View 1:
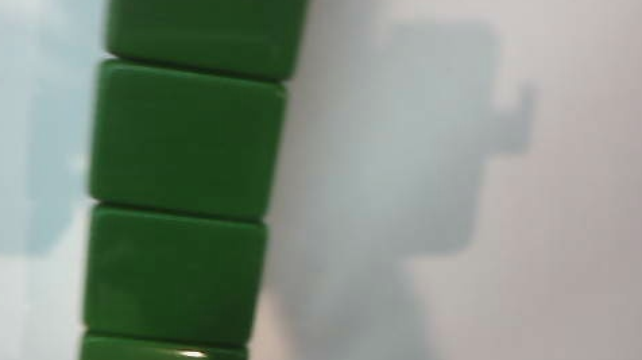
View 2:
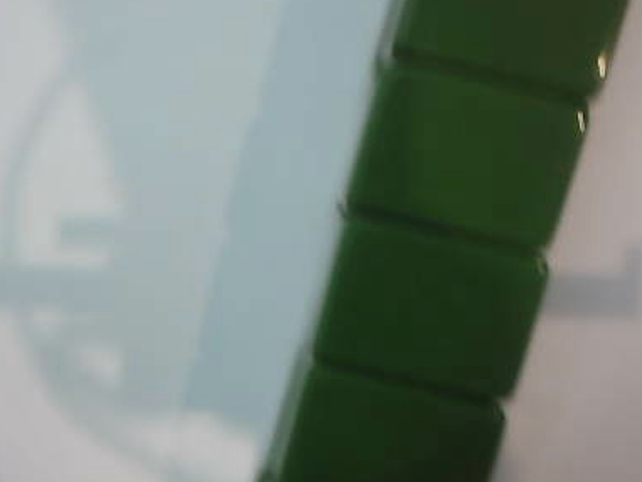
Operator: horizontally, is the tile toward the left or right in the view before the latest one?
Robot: left
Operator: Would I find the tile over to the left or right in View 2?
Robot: right
